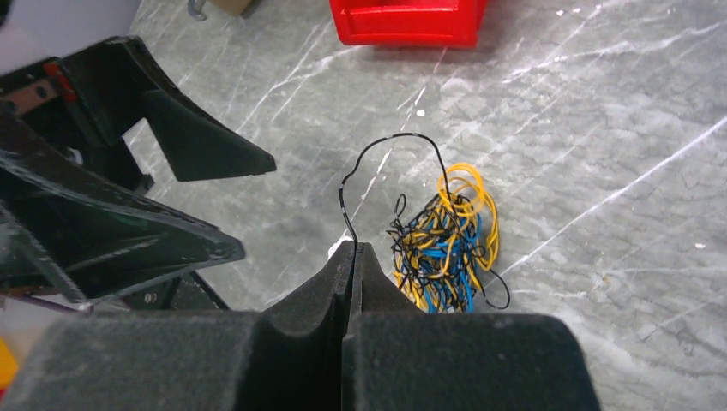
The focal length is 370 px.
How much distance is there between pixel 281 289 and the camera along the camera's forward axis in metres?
0.351

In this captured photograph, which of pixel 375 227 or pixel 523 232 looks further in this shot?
pixel 375 227

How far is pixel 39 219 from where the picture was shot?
6.44 inches

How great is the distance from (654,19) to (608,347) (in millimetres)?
212

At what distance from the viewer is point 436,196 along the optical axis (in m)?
0.288

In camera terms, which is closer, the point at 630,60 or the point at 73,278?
the point at 73,278

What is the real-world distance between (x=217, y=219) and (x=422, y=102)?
9.97 inches

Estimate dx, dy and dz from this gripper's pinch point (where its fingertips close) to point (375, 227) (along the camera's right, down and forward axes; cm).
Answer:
(1.1, 0.1, 16.3)

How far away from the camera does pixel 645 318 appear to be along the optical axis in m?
0.219

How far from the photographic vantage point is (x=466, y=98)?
0.292 meters

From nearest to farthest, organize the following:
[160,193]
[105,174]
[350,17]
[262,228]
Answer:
[105,174]
[350,17]
[262,228]
[160,193]

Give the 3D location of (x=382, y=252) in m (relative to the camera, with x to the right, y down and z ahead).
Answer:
(0.010, 0.040, 0.306)

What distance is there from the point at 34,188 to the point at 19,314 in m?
0.617

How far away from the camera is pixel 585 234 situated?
24.0cm

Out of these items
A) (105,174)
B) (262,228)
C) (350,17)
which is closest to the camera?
(105,174)

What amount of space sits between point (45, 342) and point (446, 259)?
0.244 metres

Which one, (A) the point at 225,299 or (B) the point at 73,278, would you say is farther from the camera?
(A) the point at 225,299

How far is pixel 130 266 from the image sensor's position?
19.2 cm

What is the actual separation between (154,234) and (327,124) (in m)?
0.204

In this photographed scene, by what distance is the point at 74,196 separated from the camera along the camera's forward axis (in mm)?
158

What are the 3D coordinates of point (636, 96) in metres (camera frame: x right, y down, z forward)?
(0.172, -0.070, 0.238)

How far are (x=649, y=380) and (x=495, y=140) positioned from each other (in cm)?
17.6

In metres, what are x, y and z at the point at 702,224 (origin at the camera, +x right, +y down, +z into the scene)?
(0.192, 0.012, 0.213)

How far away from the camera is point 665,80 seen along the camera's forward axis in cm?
23.1

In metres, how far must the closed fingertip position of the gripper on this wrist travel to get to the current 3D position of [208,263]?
0.093

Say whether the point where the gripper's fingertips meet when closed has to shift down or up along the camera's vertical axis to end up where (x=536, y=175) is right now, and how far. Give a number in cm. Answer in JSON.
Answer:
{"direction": "up", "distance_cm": 3.8}

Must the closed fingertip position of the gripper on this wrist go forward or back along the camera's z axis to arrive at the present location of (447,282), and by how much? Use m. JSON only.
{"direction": "forward", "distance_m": 0.108}
